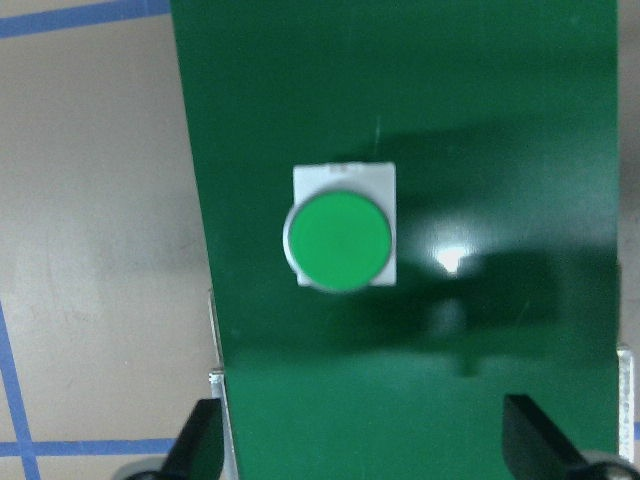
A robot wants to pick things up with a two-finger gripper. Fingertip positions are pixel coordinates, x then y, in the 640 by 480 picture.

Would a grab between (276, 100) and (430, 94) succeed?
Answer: No

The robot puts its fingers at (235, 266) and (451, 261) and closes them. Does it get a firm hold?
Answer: Yes

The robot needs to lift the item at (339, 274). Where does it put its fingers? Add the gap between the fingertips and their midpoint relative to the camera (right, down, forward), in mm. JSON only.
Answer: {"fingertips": [[261, 219], [426, 219]], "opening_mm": 58, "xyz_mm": [6, -6, 162]}

